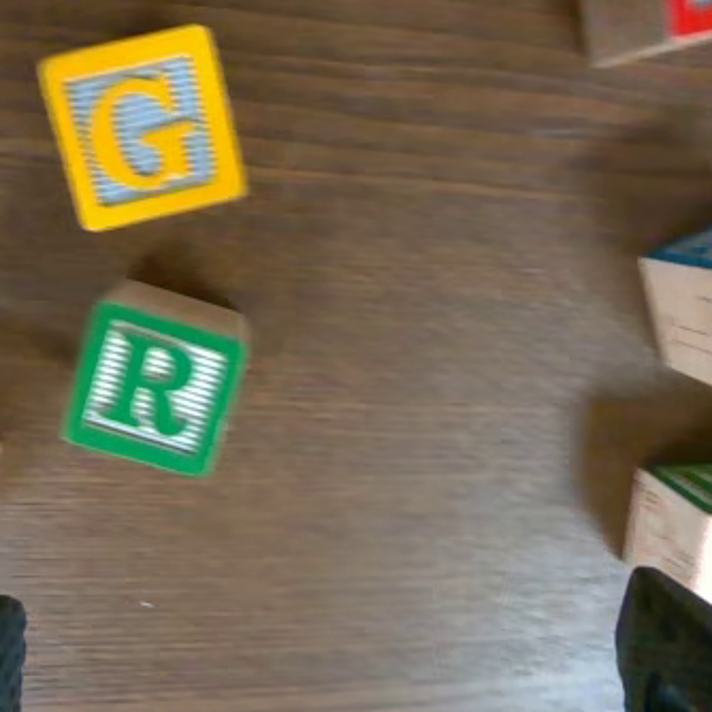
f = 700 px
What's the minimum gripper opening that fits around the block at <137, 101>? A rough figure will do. 3 centimeters.
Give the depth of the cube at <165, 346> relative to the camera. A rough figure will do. 13 centimeters.
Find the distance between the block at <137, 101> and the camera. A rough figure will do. 12 centimeters.
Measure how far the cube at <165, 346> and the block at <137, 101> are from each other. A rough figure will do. 4 centimeters.
